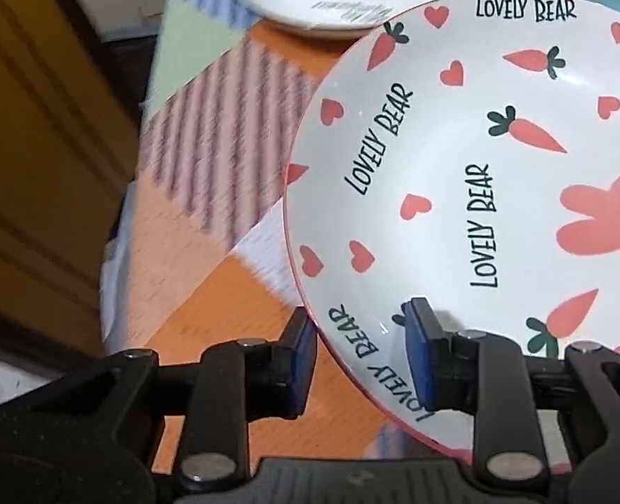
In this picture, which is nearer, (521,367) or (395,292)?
(521,367)

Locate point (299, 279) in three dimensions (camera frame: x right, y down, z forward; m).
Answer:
(-0.003, 0.008, 0.157)

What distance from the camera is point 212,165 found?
31.9cm

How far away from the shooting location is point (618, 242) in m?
0.176

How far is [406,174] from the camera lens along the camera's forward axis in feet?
0.633

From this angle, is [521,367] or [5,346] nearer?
[521,367]

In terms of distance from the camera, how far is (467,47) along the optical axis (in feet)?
0.649

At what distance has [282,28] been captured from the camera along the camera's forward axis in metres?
0.366

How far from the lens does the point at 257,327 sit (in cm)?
27.2

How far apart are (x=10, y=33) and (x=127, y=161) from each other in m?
0.243

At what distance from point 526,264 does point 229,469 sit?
0.146 metres

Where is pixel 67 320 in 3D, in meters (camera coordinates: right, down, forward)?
(-0.253, 0.076, 0.504)

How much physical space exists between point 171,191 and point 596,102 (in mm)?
242

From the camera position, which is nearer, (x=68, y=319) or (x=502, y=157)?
(x=502, y=157)

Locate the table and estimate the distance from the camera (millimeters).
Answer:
(212, 125), 334 millimeters

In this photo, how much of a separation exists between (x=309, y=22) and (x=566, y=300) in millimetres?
245

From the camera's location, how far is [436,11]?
0.636 feet

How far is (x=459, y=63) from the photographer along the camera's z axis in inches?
7.82
